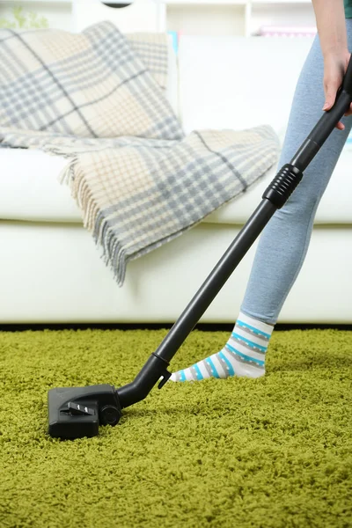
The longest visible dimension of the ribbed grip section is 0.09 m.
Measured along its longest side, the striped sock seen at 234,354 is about 0.30 m.
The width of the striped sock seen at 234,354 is 0.11 m.
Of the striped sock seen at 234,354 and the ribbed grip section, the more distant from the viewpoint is the striped sock.
